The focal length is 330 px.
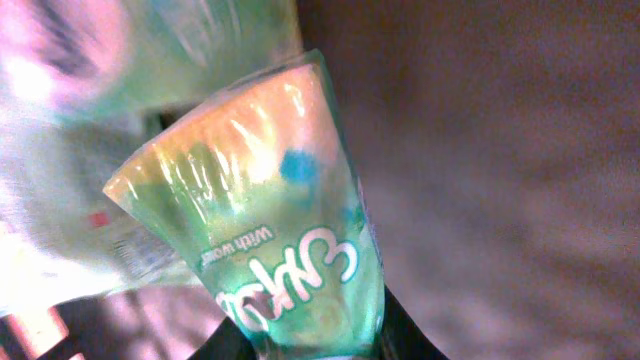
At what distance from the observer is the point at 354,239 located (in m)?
0.06

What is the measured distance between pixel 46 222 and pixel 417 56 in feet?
0.44

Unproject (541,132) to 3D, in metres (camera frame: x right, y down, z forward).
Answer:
(0.077, -0.017, 0.112)

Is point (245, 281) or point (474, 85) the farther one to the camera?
point (474, 85)

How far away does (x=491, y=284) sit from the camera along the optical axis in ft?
0.43

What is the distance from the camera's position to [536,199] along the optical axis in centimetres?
11.9

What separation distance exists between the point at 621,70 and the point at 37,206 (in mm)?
190

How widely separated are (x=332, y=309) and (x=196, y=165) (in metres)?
0.04

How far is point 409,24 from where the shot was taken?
0.358 ft

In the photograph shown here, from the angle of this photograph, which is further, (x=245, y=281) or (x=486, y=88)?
(x=486, y=88)

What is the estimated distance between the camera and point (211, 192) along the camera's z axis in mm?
61

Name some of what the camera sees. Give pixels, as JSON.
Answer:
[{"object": "green see-through packet", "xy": [271, 230]}]

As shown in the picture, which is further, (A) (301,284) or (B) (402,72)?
(B) (402,72)

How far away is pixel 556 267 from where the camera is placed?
12.5 centimetres

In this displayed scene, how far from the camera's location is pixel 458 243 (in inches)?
5.05

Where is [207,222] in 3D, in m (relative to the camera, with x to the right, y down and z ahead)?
(-0.022, 0.008, 0.062)

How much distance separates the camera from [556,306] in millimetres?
129

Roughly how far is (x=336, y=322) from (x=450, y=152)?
8.1cm
